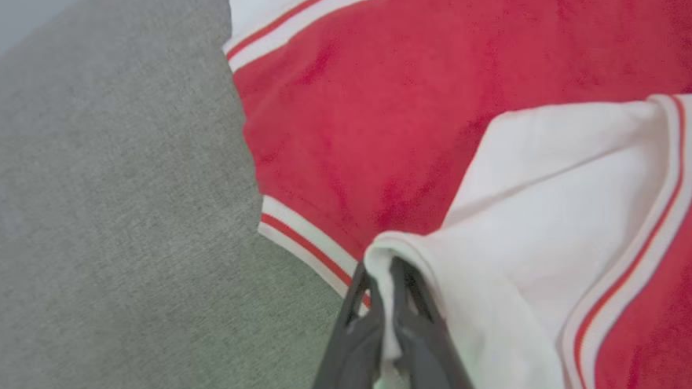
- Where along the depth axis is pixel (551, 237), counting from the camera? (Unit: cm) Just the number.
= 15.8
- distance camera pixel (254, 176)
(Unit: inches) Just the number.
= 7.9
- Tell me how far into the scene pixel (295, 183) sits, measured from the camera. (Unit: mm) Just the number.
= 191
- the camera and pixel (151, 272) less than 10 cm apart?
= No.
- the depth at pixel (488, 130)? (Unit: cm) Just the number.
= 17.8
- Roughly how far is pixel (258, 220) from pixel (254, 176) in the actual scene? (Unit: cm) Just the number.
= 2.3
